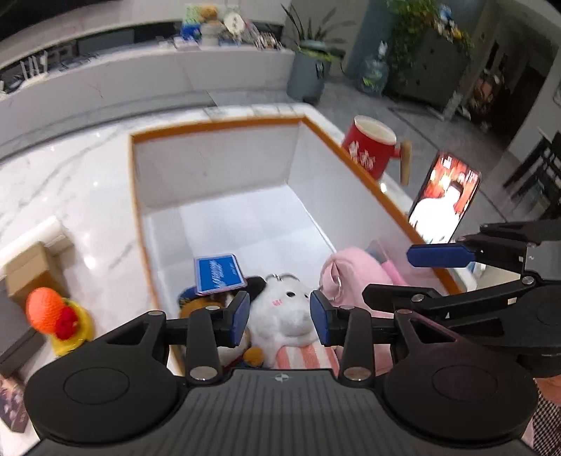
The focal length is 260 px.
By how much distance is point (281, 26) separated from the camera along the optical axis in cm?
153.0

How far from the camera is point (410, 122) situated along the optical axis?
204.4 centimetres

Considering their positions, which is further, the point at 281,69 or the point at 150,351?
the point at 281,69

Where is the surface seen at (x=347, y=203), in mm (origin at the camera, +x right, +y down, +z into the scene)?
(78, -36, 296)

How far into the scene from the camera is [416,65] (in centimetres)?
197.6

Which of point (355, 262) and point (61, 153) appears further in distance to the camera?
point (61, 153)

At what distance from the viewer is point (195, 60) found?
1.293 meters

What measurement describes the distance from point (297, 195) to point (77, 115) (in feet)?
5.341

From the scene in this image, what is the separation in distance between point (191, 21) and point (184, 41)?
160mm

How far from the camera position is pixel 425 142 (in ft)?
6.099

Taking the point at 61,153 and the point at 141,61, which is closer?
the point at 61,153

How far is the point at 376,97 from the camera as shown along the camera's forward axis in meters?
2.228

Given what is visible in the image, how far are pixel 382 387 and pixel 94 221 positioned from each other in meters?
0.364

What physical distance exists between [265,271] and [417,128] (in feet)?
7.668

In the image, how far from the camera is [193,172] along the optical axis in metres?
0.306

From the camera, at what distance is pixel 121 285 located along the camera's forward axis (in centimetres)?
24.7

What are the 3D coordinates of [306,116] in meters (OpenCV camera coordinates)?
(0.034, -0.153, 0.315)

